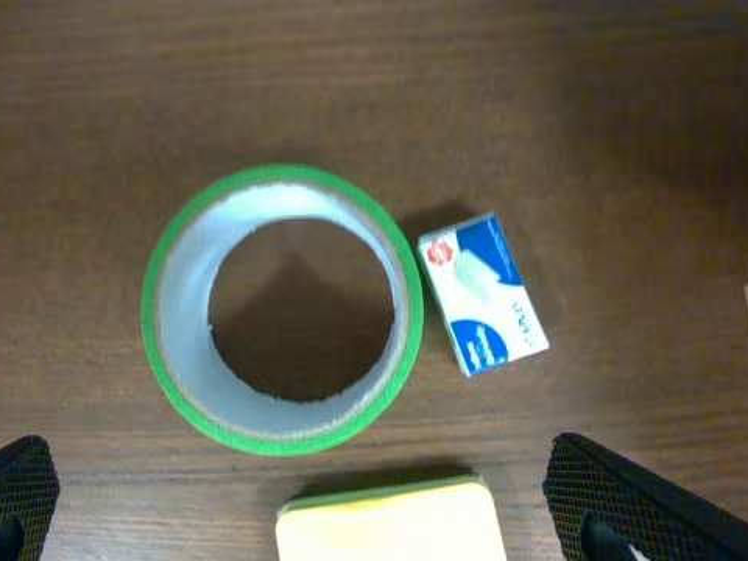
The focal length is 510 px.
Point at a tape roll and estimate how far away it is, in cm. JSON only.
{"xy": [267, 426], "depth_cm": 16.3}
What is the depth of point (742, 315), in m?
0.18
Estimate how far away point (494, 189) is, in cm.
20.0
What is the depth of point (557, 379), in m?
0.19
